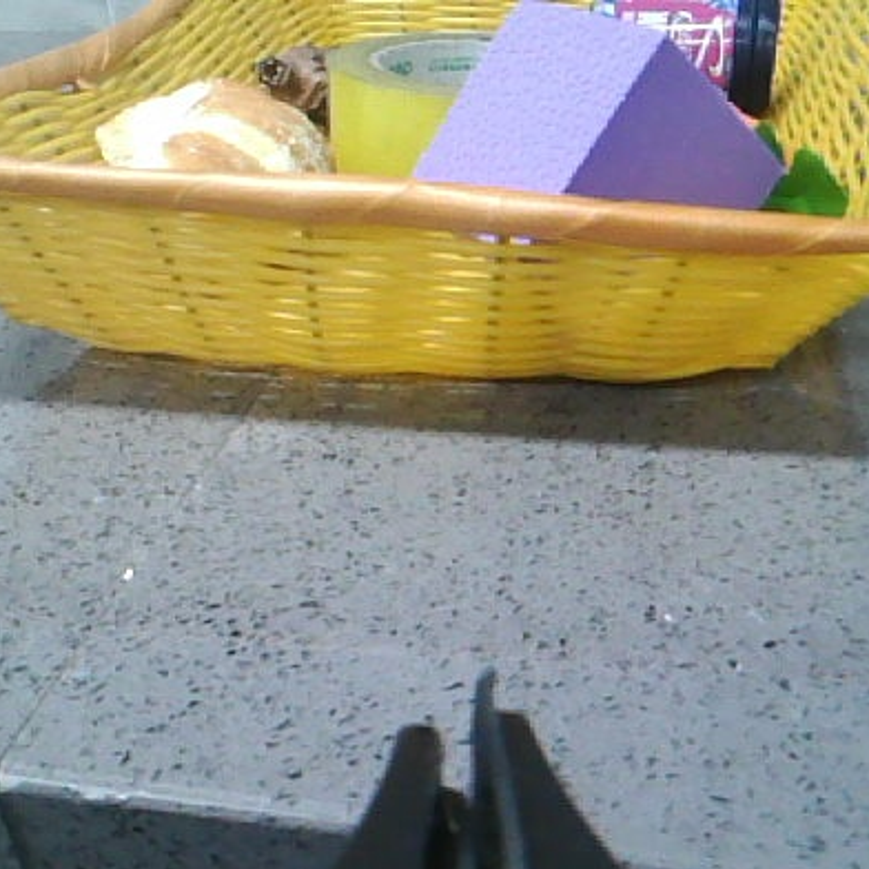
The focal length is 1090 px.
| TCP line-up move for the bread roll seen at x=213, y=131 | Left by 7.4 centimetres / up by 6.1 centimetres. |
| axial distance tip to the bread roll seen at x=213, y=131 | 24.8 centimetres. |
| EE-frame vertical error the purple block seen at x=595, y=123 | Up by 6.5 centimetres. |
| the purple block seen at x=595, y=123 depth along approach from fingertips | 17.1 centimetres. |
